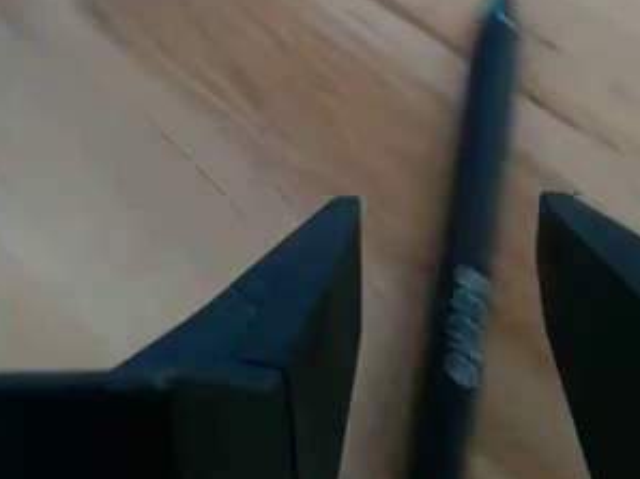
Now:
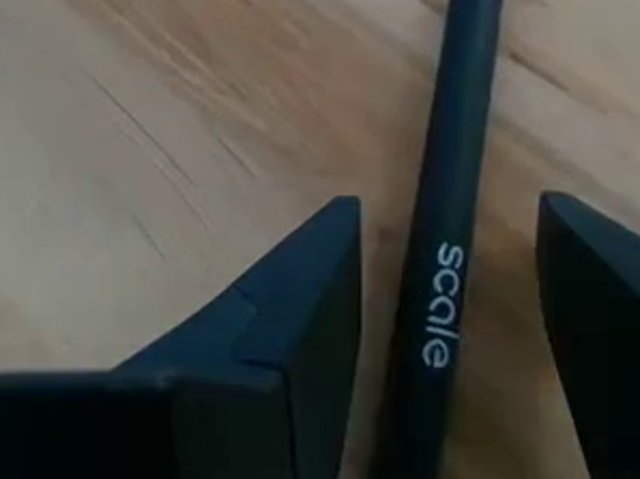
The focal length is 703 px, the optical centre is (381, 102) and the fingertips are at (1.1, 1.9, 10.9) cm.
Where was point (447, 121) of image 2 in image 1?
[472, 157]
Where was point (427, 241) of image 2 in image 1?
[451, 265]
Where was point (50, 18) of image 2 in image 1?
[111, 64]
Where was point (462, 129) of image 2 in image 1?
[485, 164]
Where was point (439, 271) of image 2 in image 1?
[456, 290]
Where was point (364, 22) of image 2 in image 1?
[393, 67]
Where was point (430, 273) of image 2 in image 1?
[450, 292]
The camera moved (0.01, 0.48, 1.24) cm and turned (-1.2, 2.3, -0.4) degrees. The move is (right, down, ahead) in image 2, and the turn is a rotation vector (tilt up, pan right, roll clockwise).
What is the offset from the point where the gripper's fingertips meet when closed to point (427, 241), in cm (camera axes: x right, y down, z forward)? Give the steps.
Match in image 1: (451, 265)
Lens distortion: small
Without the rotation = (451, 265) rotated by (1.2, -2.3, 0.4) degrees = (421, 249)
Disparity in y = 249 - 241 = 8 px, too small to triangulate
Depth by eye ≈ 10.9 cm
Right of the camera = (x - centre x) * depth / focal length = (427 - 381) * 10.9 / 703 = 0.7 cm
Down from the camera = (y - centre y) * depth / focal length = (241 - 102) * 10.9 / 703 = 2.2 cm
Offset = (right, down, depth) - fingertips = (0.7, 2.2, 10.9) - (1.1, 1.9, 10.9) = (-0.4, 0.3, 0.0) cm
Is that point where the fingertips would close? yes
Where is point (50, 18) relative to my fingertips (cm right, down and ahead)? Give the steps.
Match in image 1: (111, 64)
Lens distortion: small
Without the rotation = (111, 64) rotated by (1.2, -2.3, 0.4) degrees = (78, 46)
Disparity in x = 78 - 50 = 28 px
Pixels from centre = 78 - 381 = -303 px
Depth = (focal length * move right - pixels from centre * move ahead) / disparity = (703 * 0.01 - (-303) * 1.24) / 28 = (7.03 - (-375.72)) / 28 = 382.75 / 28 = 13.7 cm
Right of the camera = (x - centre x) * depth / focal length = (50 - 381) * 13.7 / 703 = -6.5 cm
Down from the camera = (y - centre y) * depth / focal length = (18 - 102) * 13.7 / 703 = -1.6 cm
Offset = (right, down, depth) - fingertips = (-6.5, -1.6, 13.7) - (1.1, 1.9, 10.9) = (-7.6, -3.5, 2.8) cm
Is that point where the fingertips would close? no
